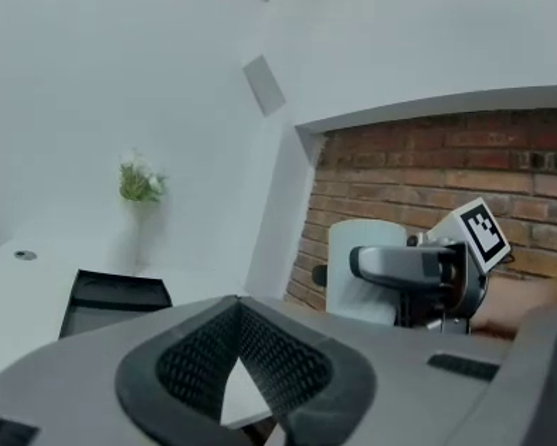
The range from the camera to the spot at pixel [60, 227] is forty-six centimetres.
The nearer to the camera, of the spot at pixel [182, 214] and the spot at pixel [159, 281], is the spot at pixel [159, 281].
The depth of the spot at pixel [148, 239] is sixty-five centimetres.
